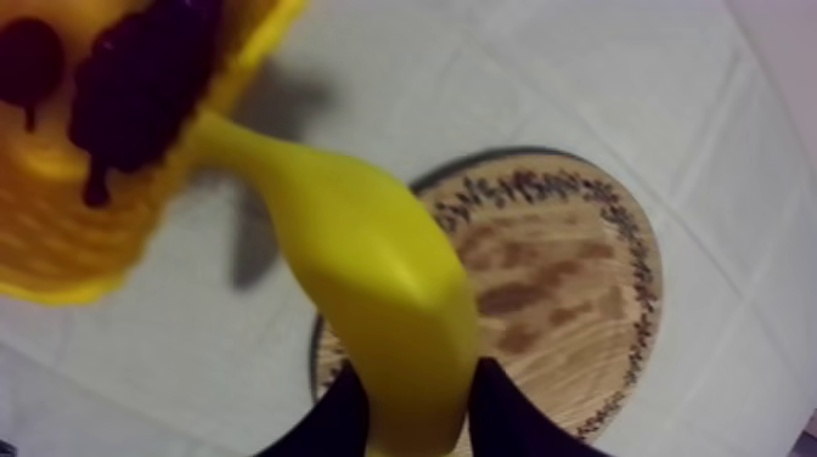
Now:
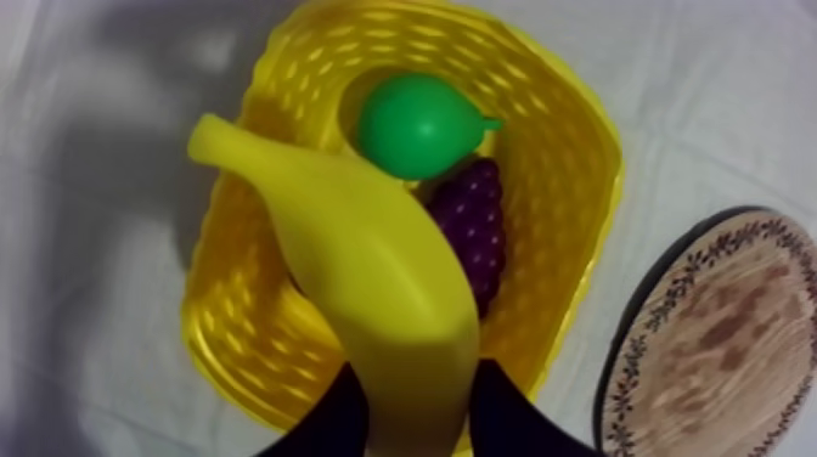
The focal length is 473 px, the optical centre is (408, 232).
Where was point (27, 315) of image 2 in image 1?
out of view
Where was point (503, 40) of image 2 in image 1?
out of view
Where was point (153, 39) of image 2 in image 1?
out of view
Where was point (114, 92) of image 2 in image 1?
out of view
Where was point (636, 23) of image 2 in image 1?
out of view
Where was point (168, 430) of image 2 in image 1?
out of view
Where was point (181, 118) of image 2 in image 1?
out of view
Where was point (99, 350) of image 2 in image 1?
out of view
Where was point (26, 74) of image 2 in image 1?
out of view
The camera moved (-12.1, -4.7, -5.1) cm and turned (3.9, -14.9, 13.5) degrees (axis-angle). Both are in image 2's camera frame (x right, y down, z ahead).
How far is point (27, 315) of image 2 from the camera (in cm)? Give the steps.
In image 1: out of view, so can't triangulate
Depth by eye ≈ 32.4 cm
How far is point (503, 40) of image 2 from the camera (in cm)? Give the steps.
In image 1: out of view, so can't triangulate
Depth by eye ≈ 21.0 cm
